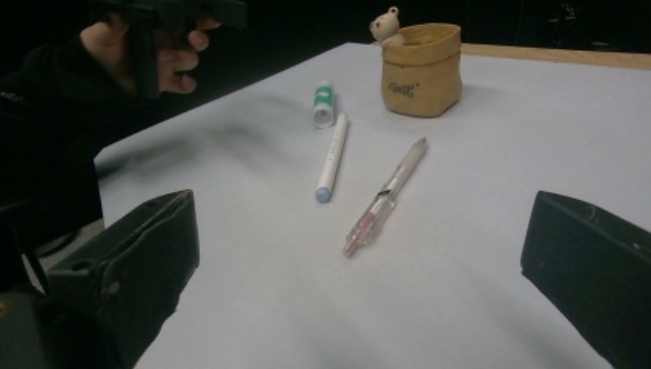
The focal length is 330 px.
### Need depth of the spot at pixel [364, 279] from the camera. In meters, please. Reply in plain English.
The spot at pixel [364, 279] lies at roughly 0.206m from the camera.

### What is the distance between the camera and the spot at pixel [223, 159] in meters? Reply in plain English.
The spot at pixel [223, 159] is at a depth of 0.383m.

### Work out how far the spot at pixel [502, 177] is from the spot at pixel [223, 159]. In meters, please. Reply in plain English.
As the crow flies, the spot at pixel [502, 177] to the spot at pixel [223, 159] is 0.285m.

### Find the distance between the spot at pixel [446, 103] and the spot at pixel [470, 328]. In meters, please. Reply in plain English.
The Euclidean distance from the spot at pixel [446, 103] to the spot at pixel [470, 328] measures 0.240m.

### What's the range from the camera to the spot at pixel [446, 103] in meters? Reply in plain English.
The estimated depth of the spot at pixel [446, 103] from the camera is 0.343m.

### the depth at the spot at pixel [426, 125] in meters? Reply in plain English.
From where the picture was taken, the spot at pixel [426, 125] is about 0.340m away.

